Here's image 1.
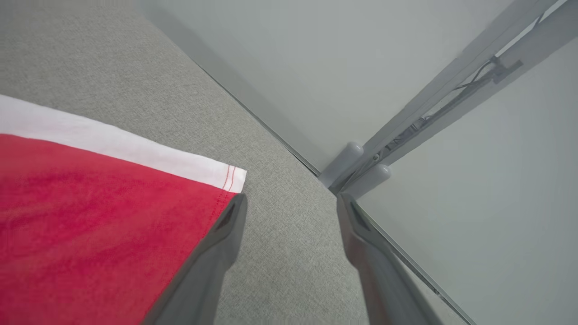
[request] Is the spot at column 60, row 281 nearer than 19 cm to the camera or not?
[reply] yes
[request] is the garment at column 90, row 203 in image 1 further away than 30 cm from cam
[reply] no
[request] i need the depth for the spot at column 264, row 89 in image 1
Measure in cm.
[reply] 56.2 cm
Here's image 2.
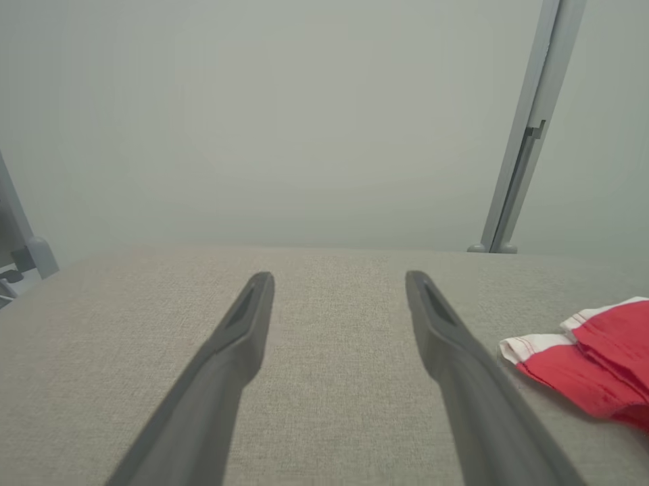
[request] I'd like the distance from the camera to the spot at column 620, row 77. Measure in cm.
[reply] 55.4 cm
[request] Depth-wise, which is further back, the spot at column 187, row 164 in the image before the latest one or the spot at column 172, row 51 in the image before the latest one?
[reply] the spot at column 172, row 51 in the image before the latest one
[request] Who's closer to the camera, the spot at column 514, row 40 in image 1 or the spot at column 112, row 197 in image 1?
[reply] the spot at column 112, row 197 in image 1
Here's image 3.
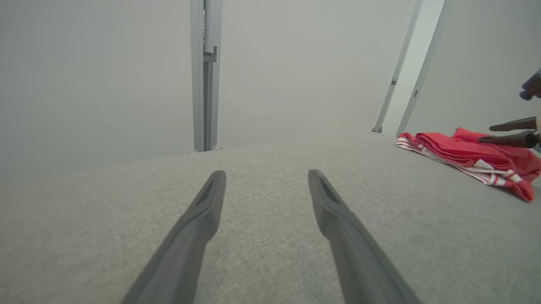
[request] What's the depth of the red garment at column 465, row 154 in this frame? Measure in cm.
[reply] 30.8 cm
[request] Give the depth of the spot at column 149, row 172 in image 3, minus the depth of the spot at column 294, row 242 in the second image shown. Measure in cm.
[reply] -50.7 cm
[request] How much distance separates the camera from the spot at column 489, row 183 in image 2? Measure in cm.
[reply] 65.4 cm
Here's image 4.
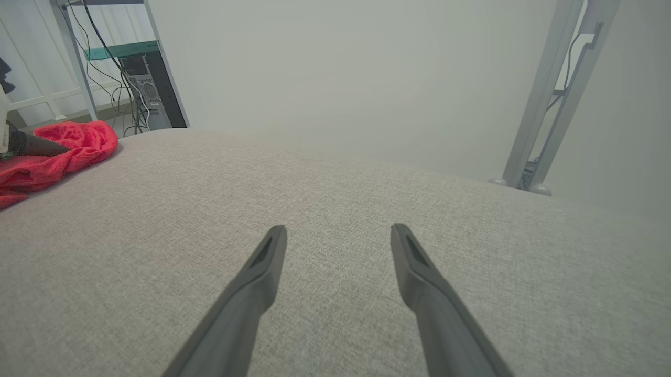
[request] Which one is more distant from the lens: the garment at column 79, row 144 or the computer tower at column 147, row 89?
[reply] the computer tower
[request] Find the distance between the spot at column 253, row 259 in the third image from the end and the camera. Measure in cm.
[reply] 39.2 cm
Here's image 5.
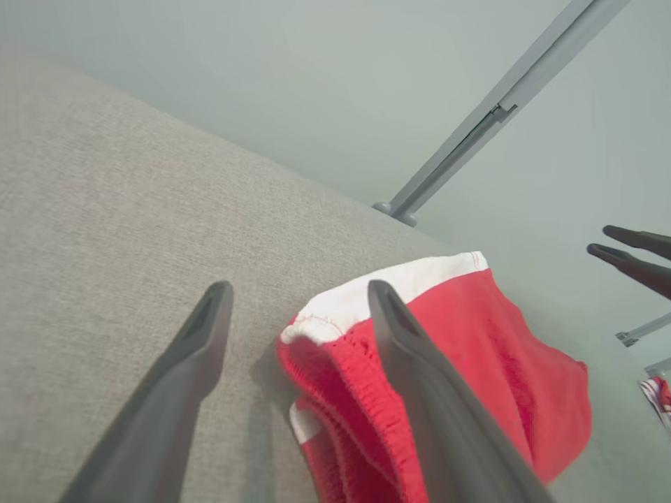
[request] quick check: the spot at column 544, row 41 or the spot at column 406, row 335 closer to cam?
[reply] the spot at column 406, row 335
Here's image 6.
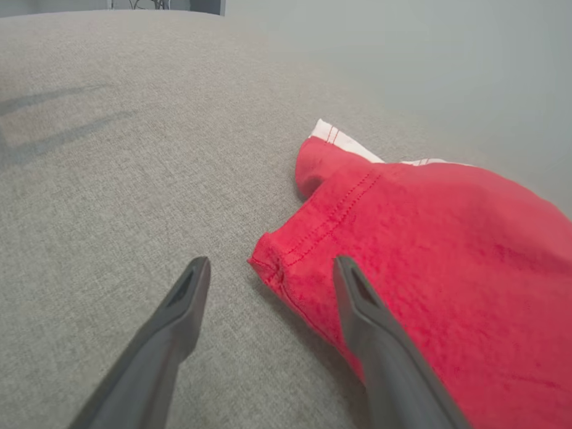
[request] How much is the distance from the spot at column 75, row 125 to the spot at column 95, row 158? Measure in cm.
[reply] 4.2 cm
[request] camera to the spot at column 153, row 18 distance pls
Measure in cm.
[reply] 41.0 cm
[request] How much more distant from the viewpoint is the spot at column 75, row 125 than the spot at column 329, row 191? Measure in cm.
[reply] 5.4 cm
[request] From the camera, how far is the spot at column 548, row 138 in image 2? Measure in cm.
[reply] 61.3 cm
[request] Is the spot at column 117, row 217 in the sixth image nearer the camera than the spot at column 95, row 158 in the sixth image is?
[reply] yes
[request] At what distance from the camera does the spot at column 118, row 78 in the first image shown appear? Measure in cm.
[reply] 23.0 cm
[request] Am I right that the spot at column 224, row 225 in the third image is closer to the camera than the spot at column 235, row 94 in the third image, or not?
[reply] yes
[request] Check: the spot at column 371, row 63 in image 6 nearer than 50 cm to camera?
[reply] no
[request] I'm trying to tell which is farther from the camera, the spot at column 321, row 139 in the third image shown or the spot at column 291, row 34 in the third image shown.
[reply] the spot at column 291, row 34 in the third image shown
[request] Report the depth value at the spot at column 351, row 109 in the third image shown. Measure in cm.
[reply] 91.3 cm
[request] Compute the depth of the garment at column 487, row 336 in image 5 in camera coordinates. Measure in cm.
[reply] 27.8 cm
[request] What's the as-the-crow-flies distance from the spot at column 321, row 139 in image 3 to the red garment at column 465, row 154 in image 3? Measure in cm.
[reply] 22.1 cm
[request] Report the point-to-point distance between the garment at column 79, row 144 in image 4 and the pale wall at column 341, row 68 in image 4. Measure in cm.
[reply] 46.2 cm
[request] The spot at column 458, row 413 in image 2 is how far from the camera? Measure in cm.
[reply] 6.5 cm
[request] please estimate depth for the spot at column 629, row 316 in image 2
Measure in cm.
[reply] 22.1 cm
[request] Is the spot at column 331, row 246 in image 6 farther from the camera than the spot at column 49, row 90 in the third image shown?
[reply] no
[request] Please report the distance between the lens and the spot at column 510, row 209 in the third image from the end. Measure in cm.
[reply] 21.1 cm
